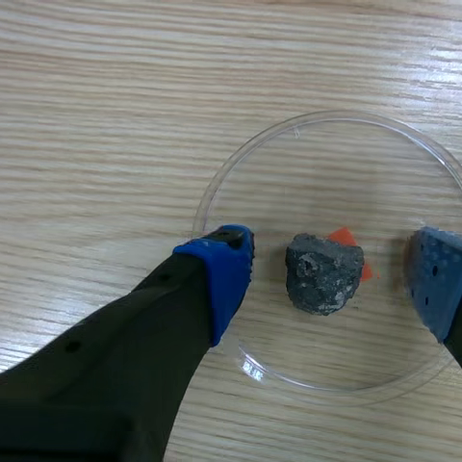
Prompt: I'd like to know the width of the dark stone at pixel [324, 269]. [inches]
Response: ~1 in.

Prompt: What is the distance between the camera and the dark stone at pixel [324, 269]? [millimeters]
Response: ~107 mm.

